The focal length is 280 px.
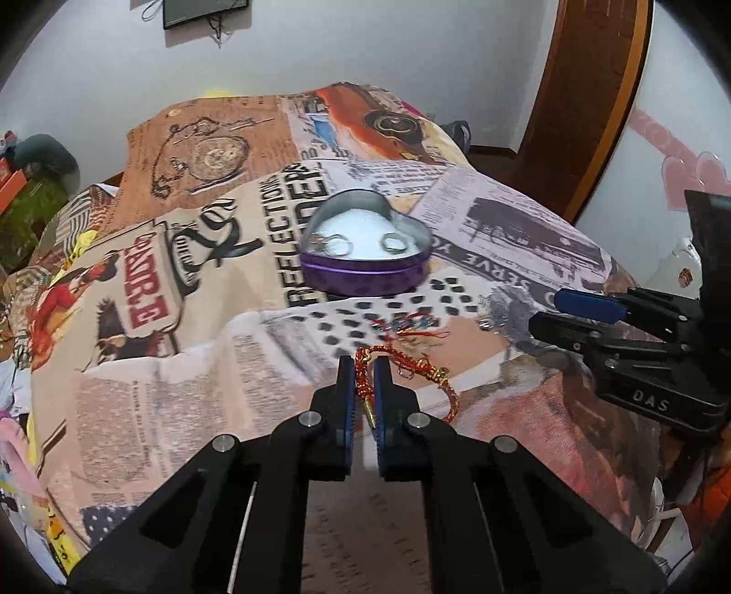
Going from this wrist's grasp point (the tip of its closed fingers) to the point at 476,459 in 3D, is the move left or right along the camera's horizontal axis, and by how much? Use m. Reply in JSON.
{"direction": "right", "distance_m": 0.030}

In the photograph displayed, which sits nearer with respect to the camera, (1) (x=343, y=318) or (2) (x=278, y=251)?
(1) (x=343, y=318)

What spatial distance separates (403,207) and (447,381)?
0.621 feet

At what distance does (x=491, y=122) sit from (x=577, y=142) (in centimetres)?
65.4

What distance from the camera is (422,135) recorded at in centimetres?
61.1

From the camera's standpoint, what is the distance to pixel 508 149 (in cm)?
184.7

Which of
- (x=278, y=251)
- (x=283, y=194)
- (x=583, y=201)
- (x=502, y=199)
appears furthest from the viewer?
(x=583, y=201)

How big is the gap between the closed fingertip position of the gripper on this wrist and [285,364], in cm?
5.5

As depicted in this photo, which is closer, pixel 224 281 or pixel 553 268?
pixel 224 281

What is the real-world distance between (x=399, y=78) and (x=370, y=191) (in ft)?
4.882

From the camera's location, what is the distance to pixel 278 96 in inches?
25.82

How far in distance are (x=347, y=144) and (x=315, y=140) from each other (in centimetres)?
7.8

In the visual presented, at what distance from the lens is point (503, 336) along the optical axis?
0.183 metres

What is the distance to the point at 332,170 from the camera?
11.90 inches

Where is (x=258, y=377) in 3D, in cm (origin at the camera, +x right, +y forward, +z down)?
(-6.1, 14.8, 4.7)

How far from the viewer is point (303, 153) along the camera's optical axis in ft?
1.467

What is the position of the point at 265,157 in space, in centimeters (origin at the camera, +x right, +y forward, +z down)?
(-18.5, 44.8, -25.2)

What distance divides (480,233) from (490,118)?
195.2 centimetres

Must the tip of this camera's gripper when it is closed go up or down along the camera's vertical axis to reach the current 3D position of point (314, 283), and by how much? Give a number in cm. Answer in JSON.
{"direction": "up", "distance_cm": 4.3}

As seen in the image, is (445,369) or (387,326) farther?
(387,326)

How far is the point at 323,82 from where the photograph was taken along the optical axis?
3.678 feet

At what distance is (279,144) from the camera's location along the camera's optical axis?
1.505ft

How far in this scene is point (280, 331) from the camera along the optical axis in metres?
0.173

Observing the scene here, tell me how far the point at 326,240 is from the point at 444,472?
0.175 meters

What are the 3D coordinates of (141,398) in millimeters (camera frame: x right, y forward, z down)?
(-152, 134, 70)

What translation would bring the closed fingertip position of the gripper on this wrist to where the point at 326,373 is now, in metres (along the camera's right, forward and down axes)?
(-0.023, 0.027, 0.011)

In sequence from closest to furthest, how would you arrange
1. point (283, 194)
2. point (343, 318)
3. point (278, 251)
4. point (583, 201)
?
point (343, 318) < point (278, 251) < point (283, 194) < point (583, 201)
